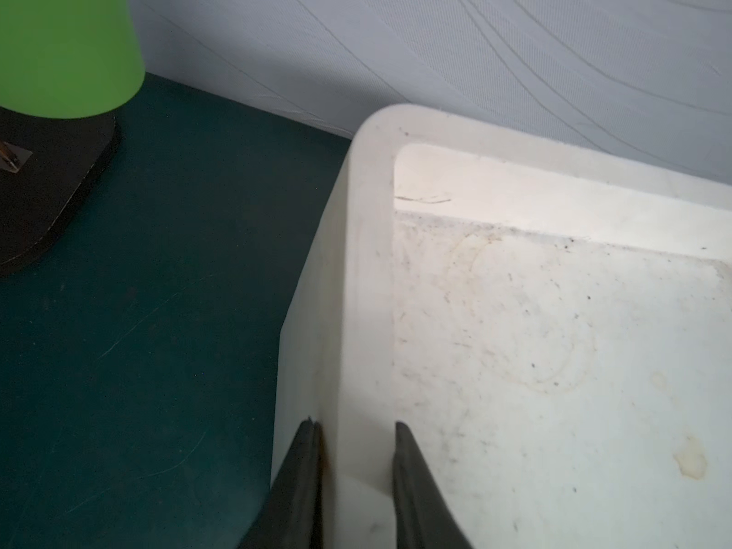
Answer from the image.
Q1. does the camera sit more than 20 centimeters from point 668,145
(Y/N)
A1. Y

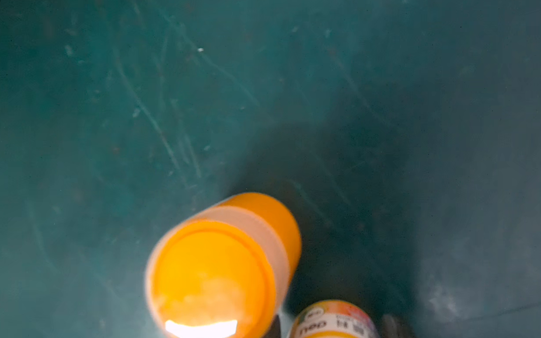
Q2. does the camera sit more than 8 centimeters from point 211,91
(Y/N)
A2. Y

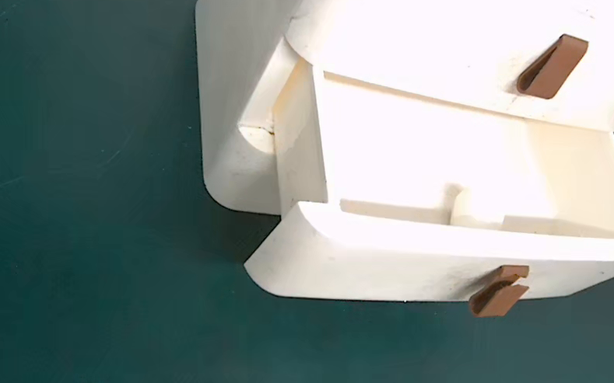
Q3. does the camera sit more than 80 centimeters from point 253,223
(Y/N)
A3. N

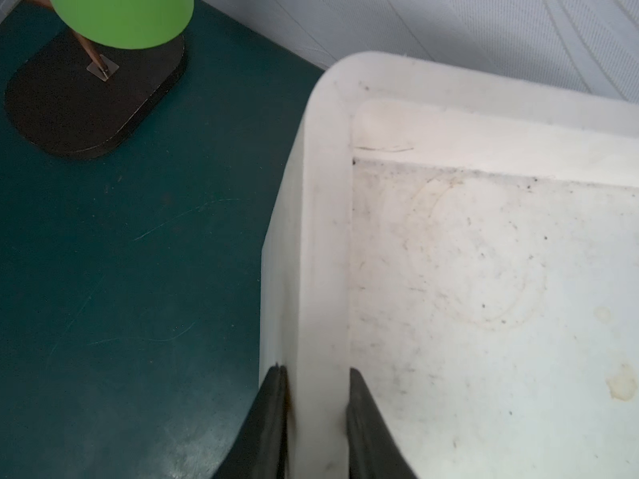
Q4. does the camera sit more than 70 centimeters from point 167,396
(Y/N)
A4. N

